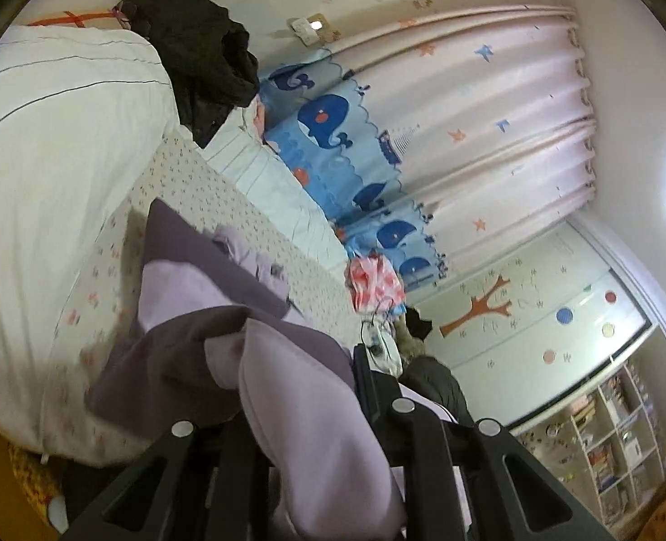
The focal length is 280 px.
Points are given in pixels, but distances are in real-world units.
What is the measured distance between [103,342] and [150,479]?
0.24 meters

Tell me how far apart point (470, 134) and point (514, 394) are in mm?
1643

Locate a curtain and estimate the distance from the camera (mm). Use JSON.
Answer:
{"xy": [470, 140], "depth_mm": 1276}

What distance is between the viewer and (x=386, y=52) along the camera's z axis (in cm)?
93.4

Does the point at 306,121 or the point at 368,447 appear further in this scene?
the point at 306,121

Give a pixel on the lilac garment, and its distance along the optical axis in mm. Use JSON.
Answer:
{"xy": [316, 416], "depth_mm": 63}

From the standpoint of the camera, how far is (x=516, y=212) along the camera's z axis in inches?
64.64

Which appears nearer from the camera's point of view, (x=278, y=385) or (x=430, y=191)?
(x=278, y=385)

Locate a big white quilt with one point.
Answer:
(63,172)

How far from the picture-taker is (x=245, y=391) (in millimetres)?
67

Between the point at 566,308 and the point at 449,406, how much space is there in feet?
5.14

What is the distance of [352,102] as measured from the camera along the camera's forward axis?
1.08 metres

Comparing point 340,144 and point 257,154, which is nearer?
point 257,154

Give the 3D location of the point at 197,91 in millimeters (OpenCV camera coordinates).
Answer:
(-358, -480, 572)

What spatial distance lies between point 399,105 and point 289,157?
56.8 centimetres

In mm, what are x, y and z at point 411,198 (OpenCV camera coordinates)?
(421, -390, 1441)

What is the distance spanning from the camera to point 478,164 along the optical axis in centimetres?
135.8

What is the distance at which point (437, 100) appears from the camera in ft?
3.65

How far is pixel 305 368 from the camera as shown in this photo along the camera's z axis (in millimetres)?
74

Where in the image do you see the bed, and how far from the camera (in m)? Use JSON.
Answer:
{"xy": [226, 195], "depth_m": 0.685}

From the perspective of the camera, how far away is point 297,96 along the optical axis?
106.2cm
